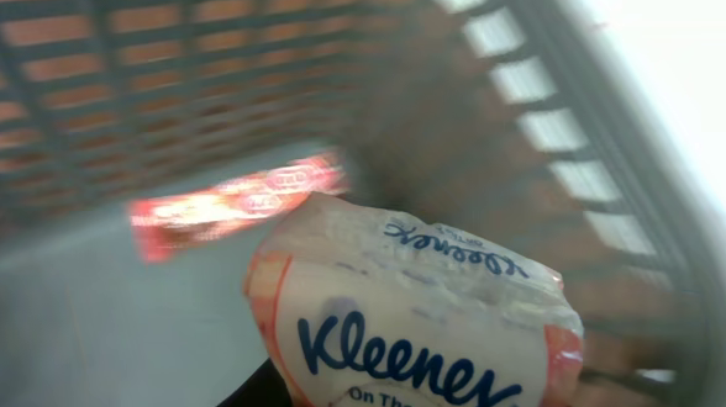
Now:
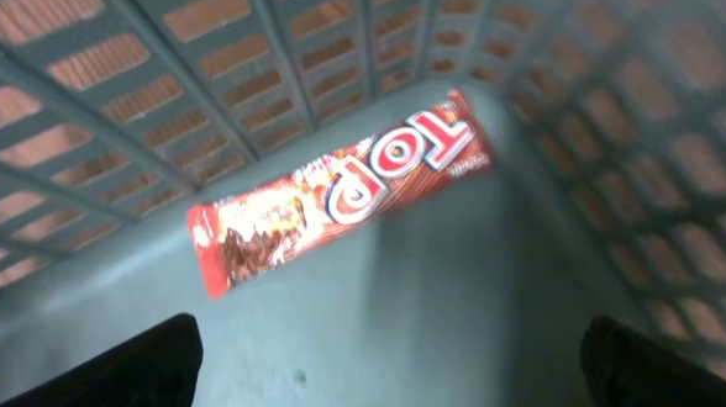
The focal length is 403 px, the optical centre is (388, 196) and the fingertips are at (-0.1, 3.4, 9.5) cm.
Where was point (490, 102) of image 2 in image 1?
[348, 159]
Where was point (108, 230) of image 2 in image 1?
[71, 208]
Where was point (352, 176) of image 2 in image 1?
[257, 191]
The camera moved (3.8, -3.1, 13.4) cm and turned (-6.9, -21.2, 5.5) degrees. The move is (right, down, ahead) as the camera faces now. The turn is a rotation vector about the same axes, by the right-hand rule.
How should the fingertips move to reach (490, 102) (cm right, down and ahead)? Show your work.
Same point in image 1: (348, 159)
Lens distortion: small
Without the rotation = (348, 159) rotated by (6.9, 21.2, -5.5) degrees = (495, 104)
Shift in x = 495 - 490 = 5 px, too small to triangulate
Depth by eye ≈ 23.6 cm
Right of the camera = (x - centre x) · depth / focal length = (490 - 388) · 23.6 / 403 = 6.0 cm
Down from the camera = (y - centre y) · depth / focal length = (102 - 196) · 23.6 / 403 = -5.5 cm
From the fingertips = (right, down, depth) - fingertips = (6.0, -5.5, 23.6) - (-0.1, 3.4, 9.5) = (6.1, -8.9, 14.1) cm
Between the fingers? no
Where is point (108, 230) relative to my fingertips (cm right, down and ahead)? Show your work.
Same point in image 1: (71, 208)
Lens distortion: small
Without the rotation = (71, 208) rotated by (6.9, 21.2, -5.5) degrees = (265, 180)
Shift in x = 265 - 108 = 157 px
Pixels from centre = 265 - 388 = -123 px
Depth = (focal length · move right - pixels from centre · move ahead) / shift = (403 · 3.8 - (-123) · 13.4) / 157 = (1531.4 - (-1648.2)) / 157 = 3179.6 / 157 = 20.3 cm
Right of the camera ≈ -14.3 cm
Down from the camera ≈ 1.7 cm
From the fingertips = (right, down, depth) - fingertips = (-14.3, 1.7, 20.3) - (-0.1, 3.4, 9.5) = (-14.2, -1.7, 10.8) cm
Between the fingers? no
